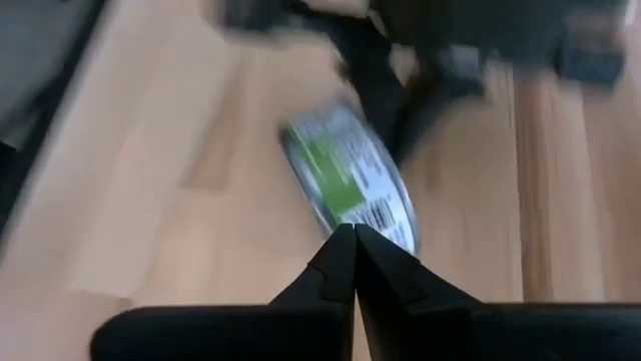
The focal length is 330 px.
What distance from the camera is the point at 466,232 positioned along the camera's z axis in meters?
0.193

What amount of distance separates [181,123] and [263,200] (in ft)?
0.270

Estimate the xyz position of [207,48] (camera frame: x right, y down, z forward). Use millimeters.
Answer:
(-91, -100, 244)

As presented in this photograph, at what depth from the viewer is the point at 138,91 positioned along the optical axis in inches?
9.20

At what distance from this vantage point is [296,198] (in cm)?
20.3

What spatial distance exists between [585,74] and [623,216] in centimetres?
10.7

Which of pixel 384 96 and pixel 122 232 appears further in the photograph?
pixel 122 232

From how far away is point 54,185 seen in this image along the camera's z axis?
212 mm

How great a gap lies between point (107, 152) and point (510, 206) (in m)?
0.264

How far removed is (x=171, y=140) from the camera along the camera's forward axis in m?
0.220

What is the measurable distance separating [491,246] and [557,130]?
93 mm

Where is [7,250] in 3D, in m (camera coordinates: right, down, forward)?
(-0.198, 0.042, 0.199)

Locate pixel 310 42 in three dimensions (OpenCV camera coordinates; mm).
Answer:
(-12, -104, 242)

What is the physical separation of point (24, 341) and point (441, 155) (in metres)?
0.268

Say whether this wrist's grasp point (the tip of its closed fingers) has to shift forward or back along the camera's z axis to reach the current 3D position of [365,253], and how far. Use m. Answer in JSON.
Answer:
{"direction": "back", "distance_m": 0.026}

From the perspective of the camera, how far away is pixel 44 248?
7.82 inches

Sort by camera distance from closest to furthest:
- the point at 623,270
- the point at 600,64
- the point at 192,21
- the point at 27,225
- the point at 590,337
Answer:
the point at 590,337, the point at 600,64, the point at 623,270, the point at 27,225, the point at 192,21

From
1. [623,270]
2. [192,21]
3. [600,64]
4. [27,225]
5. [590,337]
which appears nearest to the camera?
[590,337]

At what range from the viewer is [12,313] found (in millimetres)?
187

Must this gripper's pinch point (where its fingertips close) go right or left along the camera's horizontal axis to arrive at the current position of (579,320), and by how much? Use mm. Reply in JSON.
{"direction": "right", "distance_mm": 16}

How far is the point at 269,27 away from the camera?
0.134 metres

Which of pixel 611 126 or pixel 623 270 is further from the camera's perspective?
pixel 611 126

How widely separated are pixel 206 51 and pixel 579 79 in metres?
0.232

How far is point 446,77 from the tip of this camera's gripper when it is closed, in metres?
0.086

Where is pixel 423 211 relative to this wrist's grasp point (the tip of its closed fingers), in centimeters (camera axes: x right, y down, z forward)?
(4.8, 0.0, 8.9)

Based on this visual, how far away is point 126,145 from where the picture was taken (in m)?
0.220

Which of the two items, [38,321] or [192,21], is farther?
[192,21]
